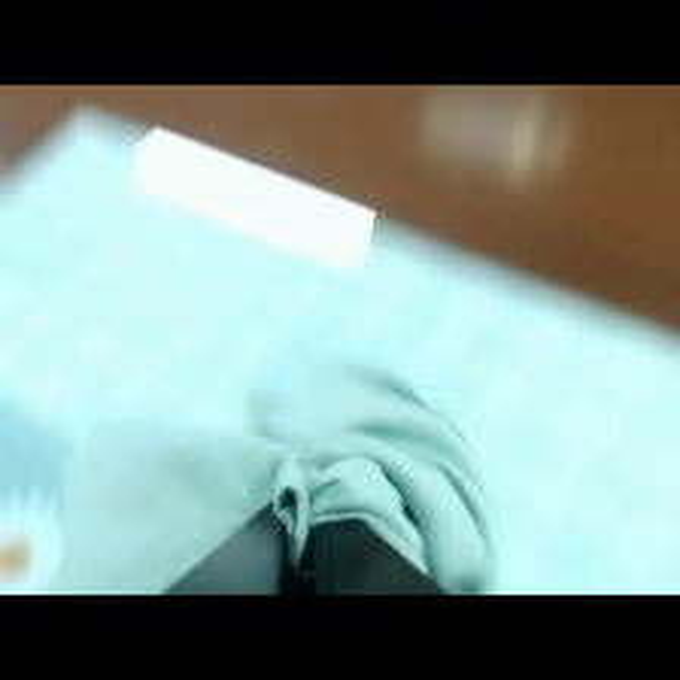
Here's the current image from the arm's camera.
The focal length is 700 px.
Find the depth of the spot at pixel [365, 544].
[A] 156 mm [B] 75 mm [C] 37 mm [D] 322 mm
A
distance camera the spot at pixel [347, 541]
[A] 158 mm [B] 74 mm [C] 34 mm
A
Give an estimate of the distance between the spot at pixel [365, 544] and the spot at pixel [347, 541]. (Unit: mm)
5 mm
